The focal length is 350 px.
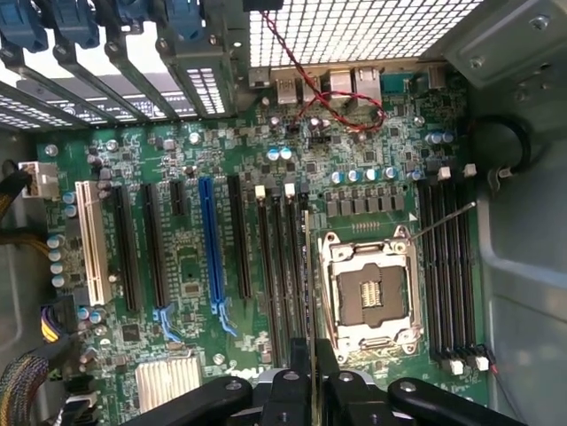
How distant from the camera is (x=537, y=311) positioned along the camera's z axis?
0.743 ft

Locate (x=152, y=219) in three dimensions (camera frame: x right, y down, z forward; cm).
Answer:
(-9.2, 0.2, 24.6)

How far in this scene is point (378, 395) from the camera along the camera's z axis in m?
0.091

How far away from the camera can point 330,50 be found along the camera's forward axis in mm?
205

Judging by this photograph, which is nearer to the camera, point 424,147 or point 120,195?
point 120,195

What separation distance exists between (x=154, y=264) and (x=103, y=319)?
5.9cm

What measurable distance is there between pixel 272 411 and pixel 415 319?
0.224m

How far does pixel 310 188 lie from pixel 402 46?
111 millimetres

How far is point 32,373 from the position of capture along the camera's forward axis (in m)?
0.179

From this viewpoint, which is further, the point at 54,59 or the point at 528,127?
the point at 528,127

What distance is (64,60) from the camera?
0.143 m

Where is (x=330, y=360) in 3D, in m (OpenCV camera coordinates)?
(0.016, 0.048, 0.116)

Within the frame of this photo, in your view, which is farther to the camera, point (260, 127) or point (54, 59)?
point (260, 127)

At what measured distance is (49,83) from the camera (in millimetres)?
163

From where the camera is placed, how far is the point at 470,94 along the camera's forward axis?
0.875 feet

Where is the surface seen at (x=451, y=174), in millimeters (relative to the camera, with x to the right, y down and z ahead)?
(126, -32, 260)

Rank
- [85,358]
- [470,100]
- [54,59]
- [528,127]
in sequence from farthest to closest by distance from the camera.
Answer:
1. [470,100]
2. [85,358]
3. [528,127]
4. [54,59]

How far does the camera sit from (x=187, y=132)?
0.255 meters

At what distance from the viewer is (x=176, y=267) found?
0.848ft

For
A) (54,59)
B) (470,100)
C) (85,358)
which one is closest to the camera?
(54,59)

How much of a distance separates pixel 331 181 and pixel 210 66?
13.3 cm

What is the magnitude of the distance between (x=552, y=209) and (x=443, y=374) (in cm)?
15.2

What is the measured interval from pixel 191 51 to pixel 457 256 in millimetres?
240
